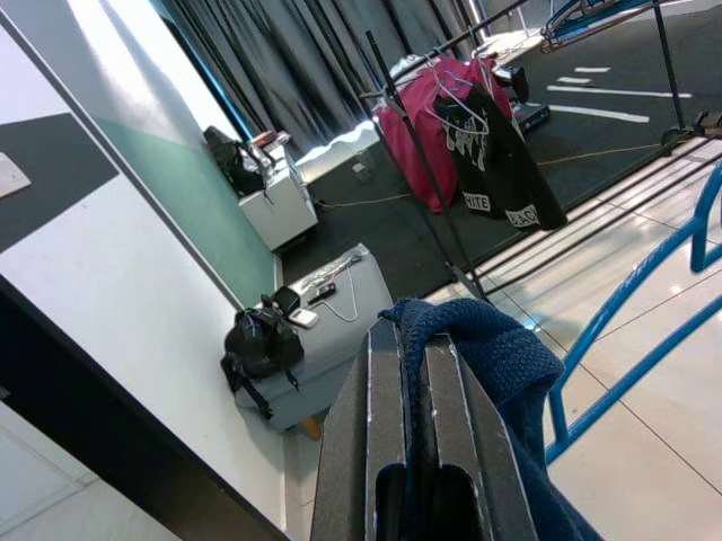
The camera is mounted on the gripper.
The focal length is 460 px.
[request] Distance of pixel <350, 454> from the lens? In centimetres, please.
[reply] approximately 6.8 centimetres
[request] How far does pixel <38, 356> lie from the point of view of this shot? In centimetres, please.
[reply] approximately 82.4 centimetres
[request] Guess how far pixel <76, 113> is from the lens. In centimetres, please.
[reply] approximately 138.4 centimetres
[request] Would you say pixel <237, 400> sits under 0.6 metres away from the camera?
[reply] no
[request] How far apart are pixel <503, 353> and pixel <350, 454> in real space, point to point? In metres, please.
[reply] approximately 0.048 metres
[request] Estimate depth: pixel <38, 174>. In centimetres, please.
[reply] approximately 103.3 centimetres
